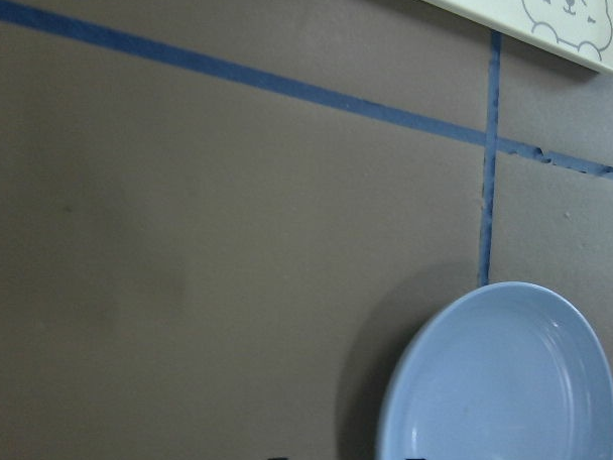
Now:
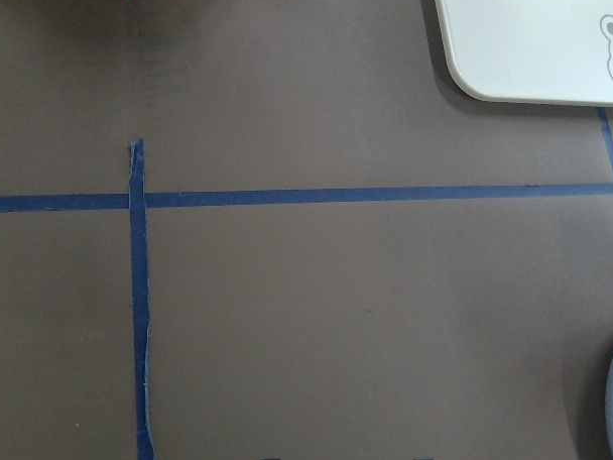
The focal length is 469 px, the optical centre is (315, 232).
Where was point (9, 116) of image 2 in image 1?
out of view
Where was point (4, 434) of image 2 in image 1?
out of view
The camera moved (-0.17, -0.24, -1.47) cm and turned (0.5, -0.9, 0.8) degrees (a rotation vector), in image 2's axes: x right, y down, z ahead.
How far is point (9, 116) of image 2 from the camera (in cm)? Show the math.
In image 1: out of view, so can't triangulate
Depth by eye ≈ 28.2 cm
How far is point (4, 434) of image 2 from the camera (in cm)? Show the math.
In image 1: out of view, so can't triangulate
Depth by eye ≈ 24.5 cm
